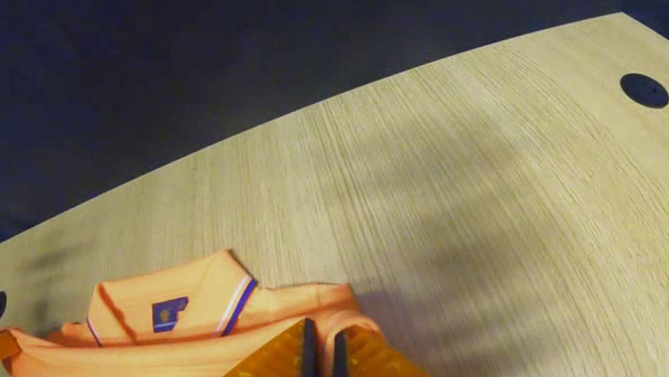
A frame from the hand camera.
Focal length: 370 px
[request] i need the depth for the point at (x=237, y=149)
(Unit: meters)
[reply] 0.343 meters
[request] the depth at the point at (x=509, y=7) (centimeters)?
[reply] 27.2 centimeters
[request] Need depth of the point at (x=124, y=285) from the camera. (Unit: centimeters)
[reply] 26.7 centimeters
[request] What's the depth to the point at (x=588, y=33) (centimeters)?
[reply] 29.8 centimeters
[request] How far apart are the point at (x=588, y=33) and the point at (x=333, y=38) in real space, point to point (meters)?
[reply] 0.301 meters
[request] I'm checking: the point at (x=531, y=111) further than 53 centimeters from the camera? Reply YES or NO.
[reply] NO
